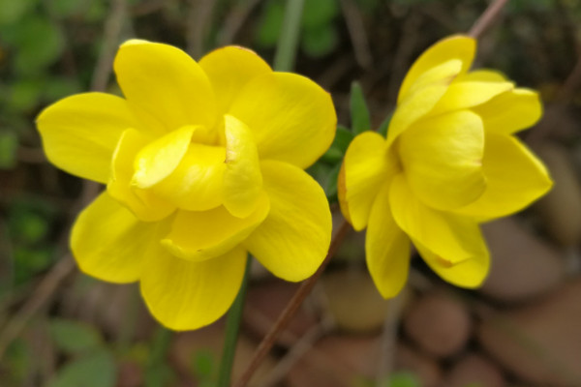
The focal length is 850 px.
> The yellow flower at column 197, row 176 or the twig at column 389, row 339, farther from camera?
twig
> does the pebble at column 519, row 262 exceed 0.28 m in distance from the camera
no
